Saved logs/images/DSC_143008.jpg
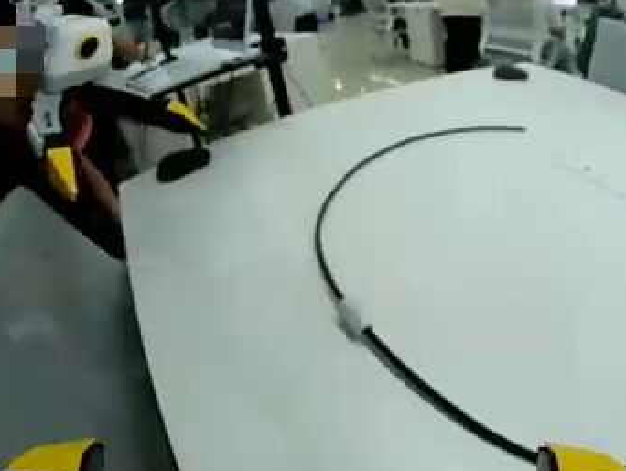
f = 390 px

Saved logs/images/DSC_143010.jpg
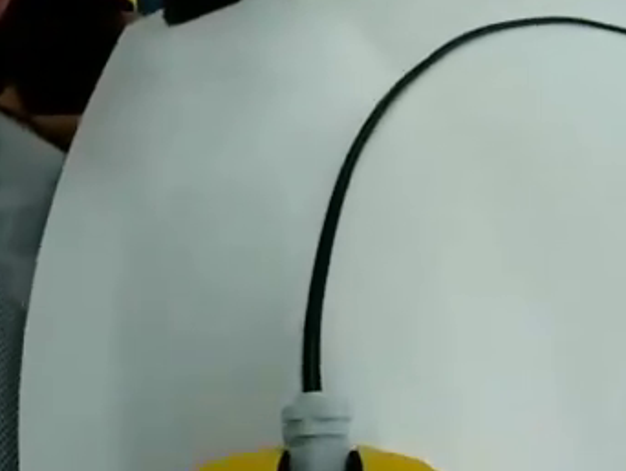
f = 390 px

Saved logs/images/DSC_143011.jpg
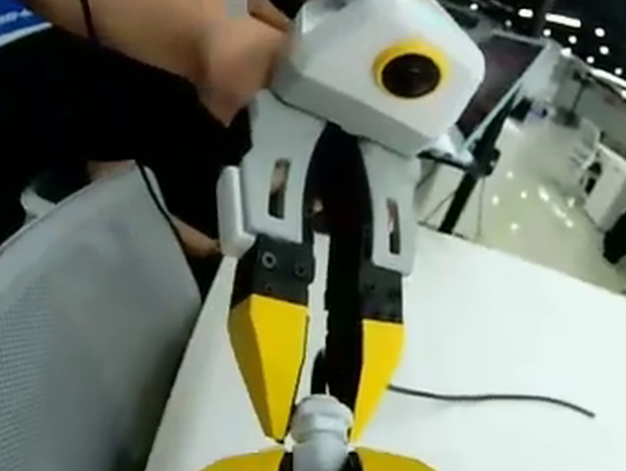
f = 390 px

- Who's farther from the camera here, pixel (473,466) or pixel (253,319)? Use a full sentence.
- As for pixel (473,466) and pixel (253,319), the farther away is pixel (473,466).
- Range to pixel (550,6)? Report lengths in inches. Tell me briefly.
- The picture puts pixel (550,6) at a depth of 20.6 inches.
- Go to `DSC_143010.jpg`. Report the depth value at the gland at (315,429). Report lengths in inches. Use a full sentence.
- The z-distance from the camera to the gland at (315,429) is 4.1 inches.
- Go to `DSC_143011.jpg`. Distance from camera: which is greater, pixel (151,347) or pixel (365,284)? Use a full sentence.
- Of pixel (151,347) and pixel (365,284), the more remote from the camera is pixel (151,347).
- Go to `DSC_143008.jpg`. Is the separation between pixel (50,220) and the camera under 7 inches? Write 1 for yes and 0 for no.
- 0
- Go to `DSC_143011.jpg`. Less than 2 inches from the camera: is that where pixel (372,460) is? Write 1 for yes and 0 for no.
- 0
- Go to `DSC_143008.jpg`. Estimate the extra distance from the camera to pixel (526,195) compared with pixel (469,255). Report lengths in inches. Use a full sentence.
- The distance from the camera to pixel (526,195) exceeds that to pixel (469,255) by 2.6 inches.
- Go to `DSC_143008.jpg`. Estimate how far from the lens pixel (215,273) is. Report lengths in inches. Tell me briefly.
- Pixel (215,273) has a depth from the camera of 15.0 inches.
